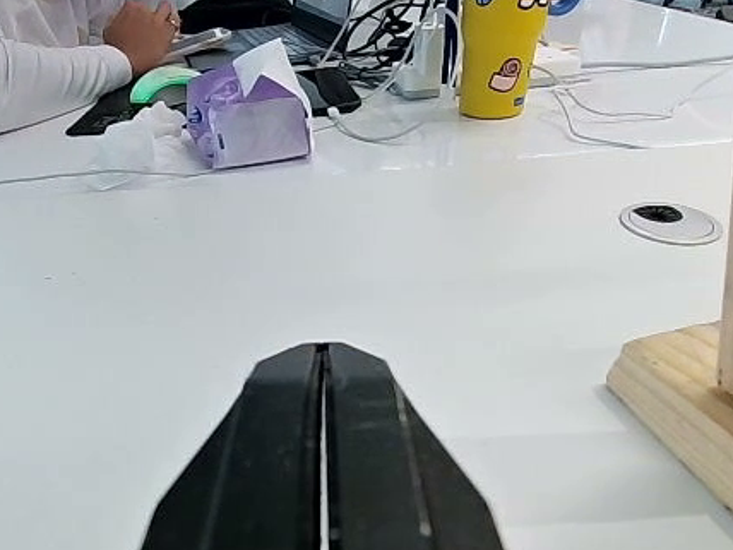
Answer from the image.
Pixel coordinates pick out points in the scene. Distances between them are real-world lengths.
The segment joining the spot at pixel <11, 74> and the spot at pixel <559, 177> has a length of 0.60 m.
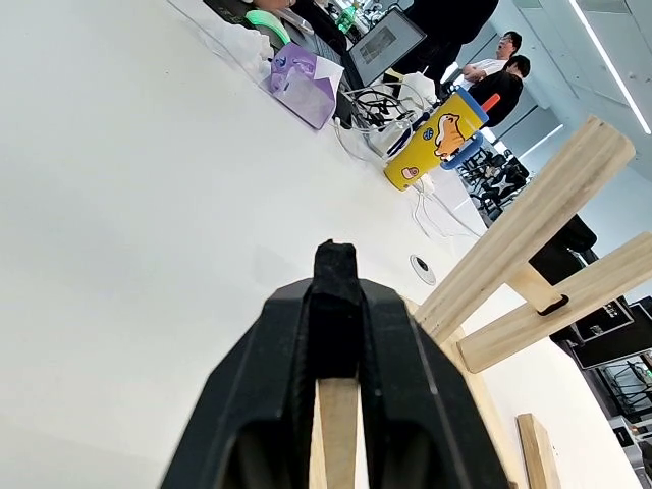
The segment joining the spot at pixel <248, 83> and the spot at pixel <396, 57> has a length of 0.58 m.
